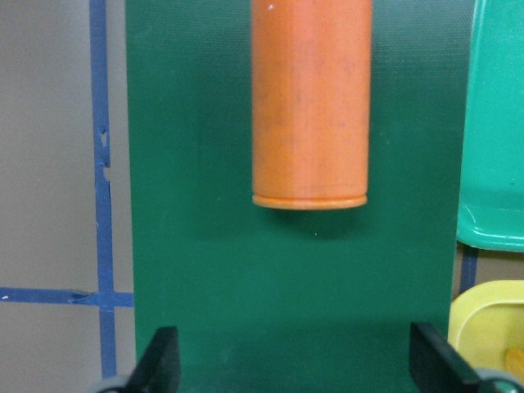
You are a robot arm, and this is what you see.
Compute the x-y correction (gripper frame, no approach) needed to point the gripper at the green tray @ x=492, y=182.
Right by 0.132 m / up by 0.060 m
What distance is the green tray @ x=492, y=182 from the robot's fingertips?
0.167 m
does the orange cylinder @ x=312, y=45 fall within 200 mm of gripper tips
Yep
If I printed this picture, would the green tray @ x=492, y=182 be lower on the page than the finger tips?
Nope
